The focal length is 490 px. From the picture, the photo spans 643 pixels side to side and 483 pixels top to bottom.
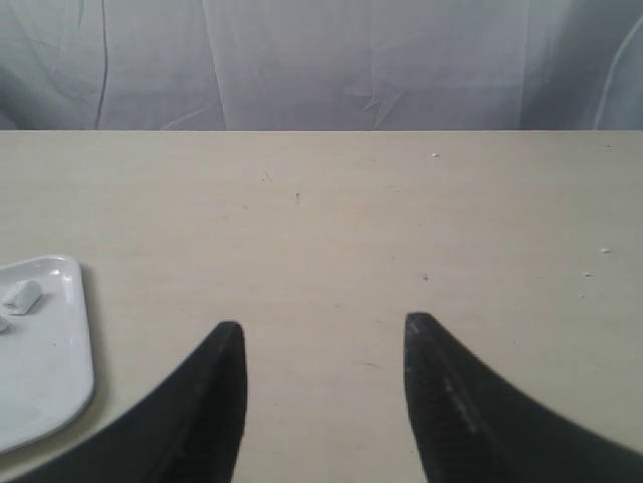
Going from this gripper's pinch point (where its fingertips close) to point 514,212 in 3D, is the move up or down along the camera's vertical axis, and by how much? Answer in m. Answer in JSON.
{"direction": "up", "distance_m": 0.041}

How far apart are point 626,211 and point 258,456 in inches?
16.49

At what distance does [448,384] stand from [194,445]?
0.042 metres

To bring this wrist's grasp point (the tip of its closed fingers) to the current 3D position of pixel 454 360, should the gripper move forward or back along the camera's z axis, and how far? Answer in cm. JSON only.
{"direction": "back", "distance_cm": 2.9}

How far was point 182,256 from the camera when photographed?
451 mm

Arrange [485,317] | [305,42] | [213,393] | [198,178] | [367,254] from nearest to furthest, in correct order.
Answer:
[213,393], [485,317], [367,254], [198,178], [305,42]

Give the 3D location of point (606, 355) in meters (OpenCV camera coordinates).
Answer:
(0.195, 0.092, 0.340)

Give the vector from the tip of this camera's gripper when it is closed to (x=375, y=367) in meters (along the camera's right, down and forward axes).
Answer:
(0.036, 0.066, 0.217)

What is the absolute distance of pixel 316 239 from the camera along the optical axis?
1.532ft

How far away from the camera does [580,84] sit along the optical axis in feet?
2.390

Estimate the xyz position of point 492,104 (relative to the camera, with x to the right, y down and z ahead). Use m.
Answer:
(0.265, -0.179, 0.765)

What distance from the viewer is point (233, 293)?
0.406 meters

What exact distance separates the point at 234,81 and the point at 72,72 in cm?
29.5

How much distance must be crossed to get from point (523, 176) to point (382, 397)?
1.140 ft

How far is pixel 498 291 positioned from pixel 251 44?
564 mm

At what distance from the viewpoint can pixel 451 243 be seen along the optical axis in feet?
1.495

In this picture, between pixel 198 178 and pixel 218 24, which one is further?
pixel 218 24

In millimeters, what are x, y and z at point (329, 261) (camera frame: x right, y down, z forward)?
(8, 36, 438)

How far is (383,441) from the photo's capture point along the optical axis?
0.291 meters

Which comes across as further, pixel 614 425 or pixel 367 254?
pixel 367 254

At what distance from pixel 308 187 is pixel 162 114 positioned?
446 mm

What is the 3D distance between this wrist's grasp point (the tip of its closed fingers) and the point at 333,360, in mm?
232

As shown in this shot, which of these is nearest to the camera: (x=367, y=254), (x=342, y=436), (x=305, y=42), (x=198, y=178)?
(x=342, y=436)

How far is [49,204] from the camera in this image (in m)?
0.538

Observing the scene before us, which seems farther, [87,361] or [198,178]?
[198,178]

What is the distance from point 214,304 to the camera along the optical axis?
0.395 m

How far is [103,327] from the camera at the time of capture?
37.8cm
